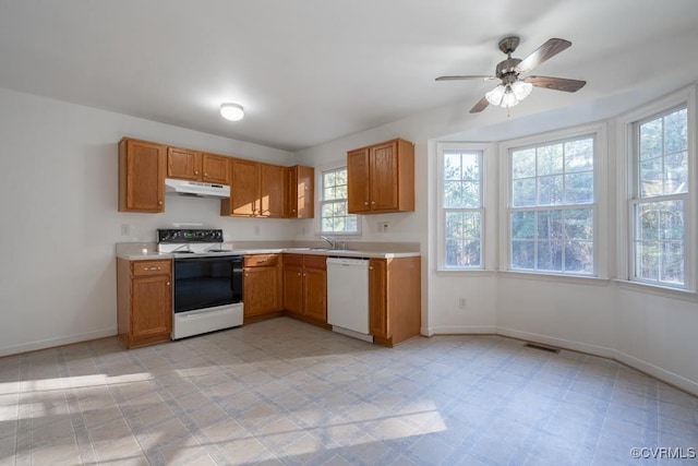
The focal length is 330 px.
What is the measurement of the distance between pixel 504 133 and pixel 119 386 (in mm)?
4215

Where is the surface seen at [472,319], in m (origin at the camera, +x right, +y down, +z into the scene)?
(1.44, 1.00, 3.78)

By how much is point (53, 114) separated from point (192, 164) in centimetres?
136

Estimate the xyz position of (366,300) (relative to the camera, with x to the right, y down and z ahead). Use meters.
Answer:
(0.19, 0.73, 3.49)

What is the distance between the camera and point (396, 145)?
3.68m

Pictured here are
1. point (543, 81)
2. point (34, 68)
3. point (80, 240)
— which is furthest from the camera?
point (80, 240)

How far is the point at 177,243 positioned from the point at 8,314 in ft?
5.32

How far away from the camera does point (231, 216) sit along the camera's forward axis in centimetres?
464

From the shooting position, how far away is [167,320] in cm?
355

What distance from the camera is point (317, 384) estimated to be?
8.40ft

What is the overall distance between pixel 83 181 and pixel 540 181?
16.3 ft

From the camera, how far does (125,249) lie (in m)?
3.81

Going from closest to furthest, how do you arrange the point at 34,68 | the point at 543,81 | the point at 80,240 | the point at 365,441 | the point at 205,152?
the point at 365,441
the point at 543,81
the point at 34,68
the point at 80,240
the point at 205,152

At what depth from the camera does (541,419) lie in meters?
2.06

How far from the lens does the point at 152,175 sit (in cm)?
374

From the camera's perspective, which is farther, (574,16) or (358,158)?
(358,158)

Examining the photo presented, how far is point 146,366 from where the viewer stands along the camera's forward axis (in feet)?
9.58

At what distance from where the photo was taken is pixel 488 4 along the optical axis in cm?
202

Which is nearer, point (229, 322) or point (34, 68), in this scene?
point (34, 68)

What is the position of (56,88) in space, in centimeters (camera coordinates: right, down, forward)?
(-283, -139, 315)

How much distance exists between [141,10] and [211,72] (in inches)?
31.1

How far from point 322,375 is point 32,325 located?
3.03 m

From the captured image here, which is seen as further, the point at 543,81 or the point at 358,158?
the point at 358,158
